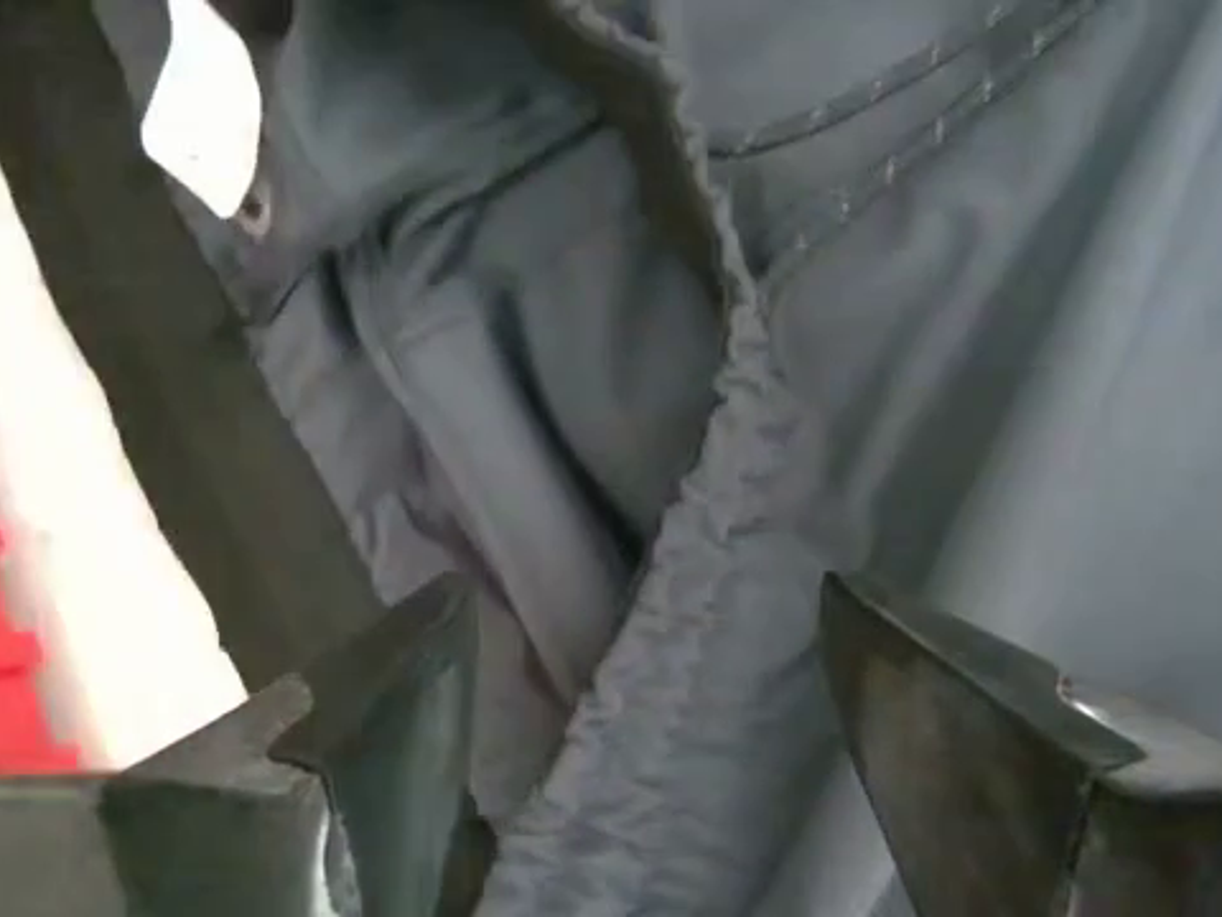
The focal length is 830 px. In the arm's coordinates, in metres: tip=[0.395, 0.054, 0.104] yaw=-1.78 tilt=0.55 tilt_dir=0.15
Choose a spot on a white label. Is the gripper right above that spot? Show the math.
White label: at (199, 126)
Where the gripper would land: (696, 605)
Offset right in the picture ≈ -0.124 m
Offset up in the picture ≈ 0.125 m
Picture right, in the arm's axes = (cos(yaw), sin(yaw)) = (cos(-1.78), sin(-1.78)) = (-0.208, -0.978)
Picture up, in the arm's axes = (-sin(yaw), cos(yaw)) = (0.978, -0.208)
Move = offset right · picture right + offset up · picture up = -0.124 · (-0.208, -0.978) + 0.125 · (0.978, -0.208) = (0.148, 0.095) m
New position = tip + move = (0.395, 0.054) + (0.148, 0.095) = (0.543, 0.149) m
Length of the move = √(0.148² + 0.095²) = 0.176 m
Lined up (within 0.02 m)? 0.176 ≥ 0.02, so no
